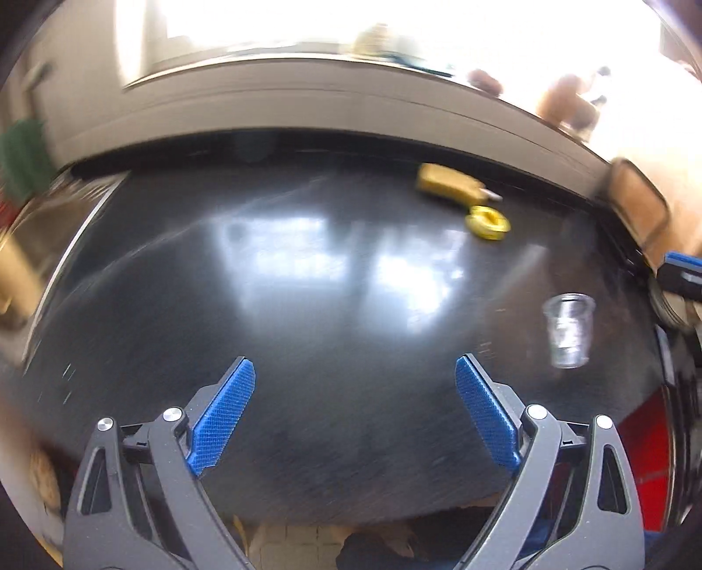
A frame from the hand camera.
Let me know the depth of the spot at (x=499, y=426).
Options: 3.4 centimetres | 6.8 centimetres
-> 6.8 centimetres
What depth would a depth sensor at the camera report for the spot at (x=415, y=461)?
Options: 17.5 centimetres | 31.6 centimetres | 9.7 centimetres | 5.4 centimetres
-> 17.5 centimetres
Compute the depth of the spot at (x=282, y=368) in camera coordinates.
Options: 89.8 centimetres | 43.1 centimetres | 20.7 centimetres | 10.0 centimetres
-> 20.7 centimetres
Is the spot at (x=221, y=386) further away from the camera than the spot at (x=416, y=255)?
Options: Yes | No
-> No
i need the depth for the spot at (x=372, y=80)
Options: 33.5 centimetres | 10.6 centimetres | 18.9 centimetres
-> 33.5 centimetres
